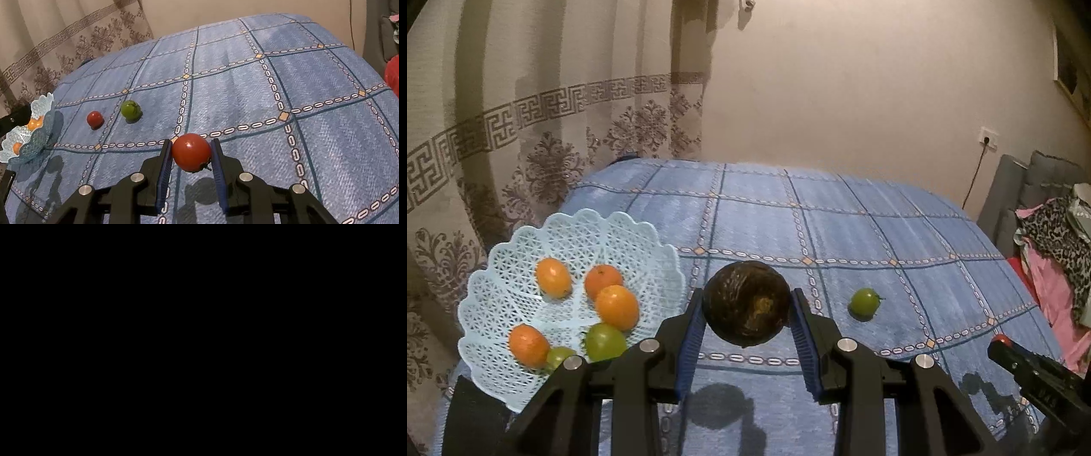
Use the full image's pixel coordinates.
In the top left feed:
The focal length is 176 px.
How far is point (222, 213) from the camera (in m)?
0.123
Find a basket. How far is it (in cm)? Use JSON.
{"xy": [41, 102], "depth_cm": 33.2}
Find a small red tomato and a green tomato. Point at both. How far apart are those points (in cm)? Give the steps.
Small red tomato: pixel (95, 119), depth ≈ 25.6 cm
Green tomato: pixel (130, 109), depth ≈ 24.0 cm
Difference in the image plane ≈ 7.3 cm
Depth difference = 25.6 − 24.0 = 1.6 cm
Straight-line distance = √(difference in the image plane² + depth difference²) = √(7.3² + 1.6²) = 7.5 cm
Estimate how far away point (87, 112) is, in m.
0.308
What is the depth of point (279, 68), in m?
0.229
